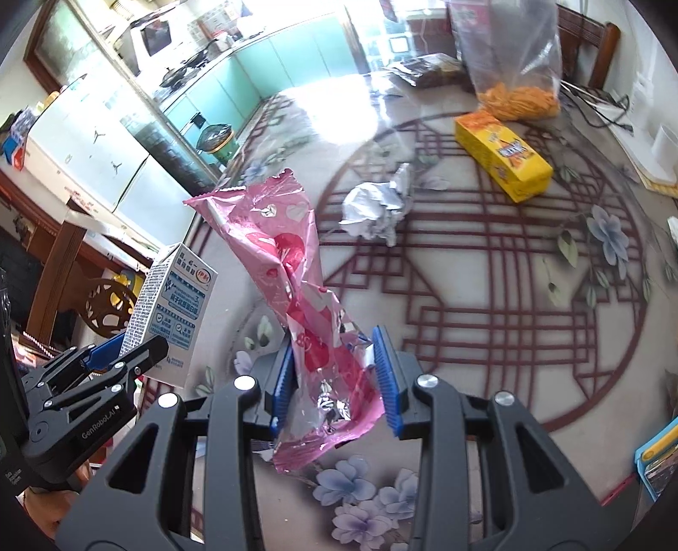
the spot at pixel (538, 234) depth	8.4 inches
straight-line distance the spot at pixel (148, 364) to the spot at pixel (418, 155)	14.3 inches
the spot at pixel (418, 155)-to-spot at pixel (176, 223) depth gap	50.4 inches
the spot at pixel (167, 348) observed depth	6.3 inches
